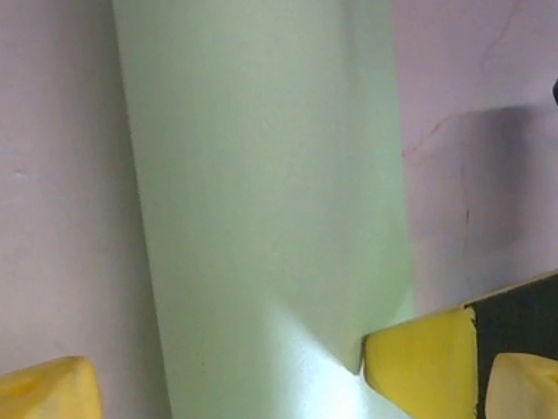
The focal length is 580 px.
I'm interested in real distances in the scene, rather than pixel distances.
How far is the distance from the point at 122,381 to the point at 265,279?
0.128 ft

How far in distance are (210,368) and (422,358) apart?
0.055 metres

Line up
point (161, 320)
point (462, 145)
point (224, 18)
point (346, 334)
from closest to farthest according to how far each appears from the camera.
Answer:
point (224, 18) < point (161, 320) < point (346, 334) < point (462, 145)

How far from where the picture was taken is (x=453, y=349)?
0.465 ft

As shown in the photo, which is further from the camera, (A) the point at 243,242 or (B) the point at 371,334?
(B) the point at 371,334

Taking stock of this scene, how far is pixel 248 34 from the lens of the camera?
0.353 ft

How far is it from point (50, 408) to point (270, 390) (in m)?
0.060

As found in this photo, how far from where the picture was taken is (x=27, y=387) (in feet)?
0.271

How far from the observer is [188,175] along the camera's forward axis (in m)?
0.113

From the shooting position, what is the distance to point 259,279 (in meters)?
0.122

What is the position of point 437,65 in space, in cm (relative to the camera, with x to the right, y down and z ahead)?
(4.9, -4.5, 17.5)

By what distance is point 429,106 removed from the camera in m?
0.176

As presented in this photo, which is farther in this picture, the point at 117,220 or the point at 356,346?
the point at 356,346

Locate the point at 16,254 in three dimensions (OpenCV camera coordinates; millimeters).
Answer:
(-50, 8, 111)

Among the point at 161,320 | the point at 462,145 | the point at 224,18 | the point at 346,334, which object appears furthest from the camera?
the point at 462,145

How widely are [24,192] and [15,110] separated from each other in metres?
0.016

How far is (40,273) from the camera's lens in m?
0.114

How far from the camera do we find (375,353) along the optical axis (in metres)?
0.158

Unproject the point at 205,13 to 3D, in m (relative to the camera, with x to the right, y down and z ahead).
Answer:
(-0.014, -0.036, 0.104)

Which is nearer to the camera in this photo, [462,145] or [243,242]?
[243,242]

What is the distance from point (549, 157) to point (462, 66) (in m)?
0.066

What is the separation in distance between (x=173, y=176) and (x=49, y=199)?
2.5 cm

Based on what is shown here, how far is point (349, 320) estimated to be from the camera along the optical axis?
5.82 inches
